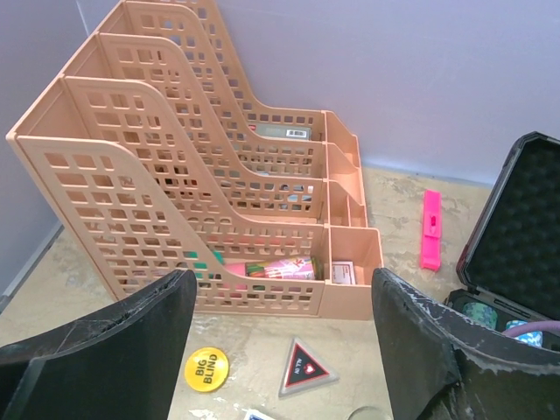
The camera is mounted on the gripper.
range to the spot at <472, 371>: 6 cm
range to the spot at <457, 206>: 62 cm
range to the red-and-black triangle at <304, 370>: 43 cm
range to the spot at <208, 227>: 48 cm
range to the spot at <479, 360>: 6 cm
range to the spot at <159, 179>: 42 cm
